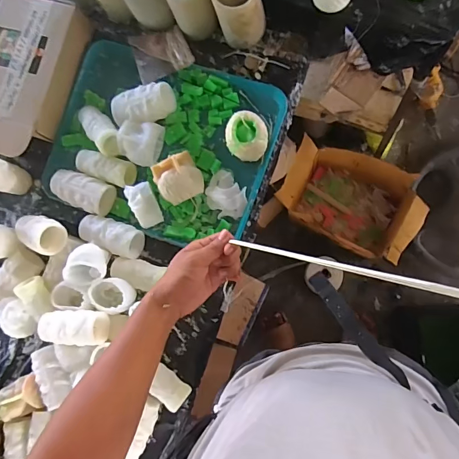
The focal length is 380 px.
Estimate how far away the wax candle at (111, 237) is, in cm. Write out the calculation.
Opposite edges: (79, 224), (143, 248)
Real span ≈ 13.4 cm
Span in pixels = sqrt((143 - 79)^2 + (248 - 224)^2) = 68 px
Distance from the camera = focal length * real span / span in pixels = 380 * 13.4 / 68 = 74.9 cm
